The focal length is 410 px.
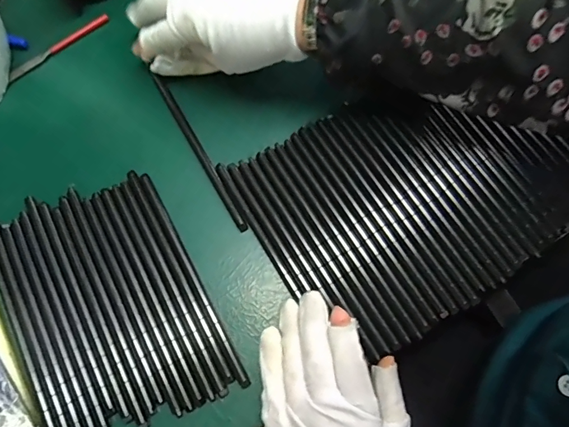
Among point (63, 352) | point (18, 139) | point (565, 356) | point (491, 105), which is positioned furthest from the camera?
point (18, 139)

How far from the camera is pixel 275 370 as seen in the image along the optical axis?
10.58 inches

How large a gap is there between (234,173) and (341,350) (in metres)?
0.151

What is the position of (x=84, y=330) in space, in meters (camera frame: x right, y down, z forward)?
(-0.142, 0.083, 0.290)

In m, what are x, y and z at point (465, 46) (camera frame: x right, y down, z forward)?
(0.101, -0.093, 0.228)

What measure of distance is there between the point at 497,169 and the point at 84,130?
0.392 m

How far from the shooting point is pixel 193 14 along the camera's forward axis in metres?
0.276

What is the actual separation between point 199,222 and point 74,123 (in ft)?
0.551

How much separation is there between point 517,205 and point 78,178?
40.6cm

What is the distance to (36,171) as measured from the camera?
1.311ft

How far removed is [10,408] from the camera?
271mm

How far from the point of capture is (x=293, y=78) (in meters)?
0.335

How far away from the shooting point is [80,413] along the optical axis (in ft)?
0.904

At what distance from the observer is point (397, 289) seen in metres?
0.287

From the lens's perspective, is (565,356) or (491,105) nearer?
(565,356)

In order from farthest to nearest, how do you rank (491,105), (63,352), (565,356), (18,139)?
(18,139)
(63,352)
(491,105)
(565,356)

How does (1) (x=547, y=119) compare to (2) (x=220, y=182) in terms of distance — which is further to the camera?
(2) (x=220, y=182)

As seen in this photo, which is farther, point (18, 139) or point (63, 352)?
point (18, 139)

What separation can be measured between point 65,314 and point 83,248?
4.8 centimetres

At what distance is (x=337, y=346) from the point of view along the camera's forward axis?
0.843 feet

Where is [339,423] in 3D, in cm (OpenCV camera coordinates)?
(3.1, 12.1, 23.5)

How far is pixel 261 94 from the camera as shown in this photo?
0.348 m

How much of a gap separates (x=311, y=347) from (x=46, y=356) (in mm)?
186
